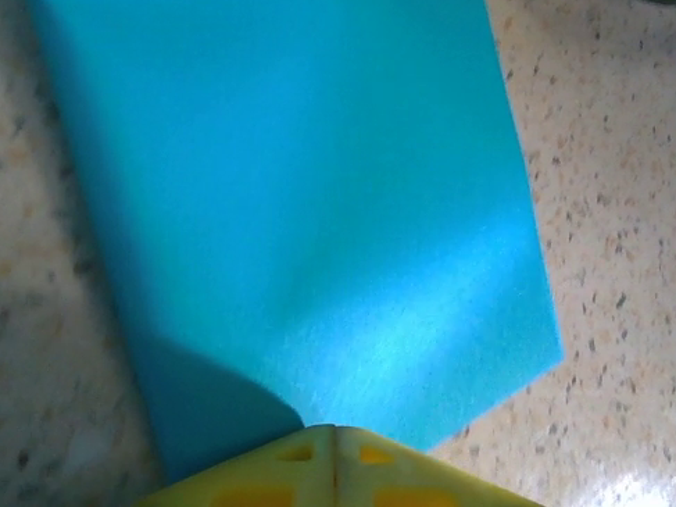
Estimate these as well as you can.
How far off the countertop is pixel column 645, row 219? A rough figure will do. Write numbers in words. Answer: zero inches
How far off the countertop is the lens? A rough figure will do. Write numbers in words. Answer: three inches
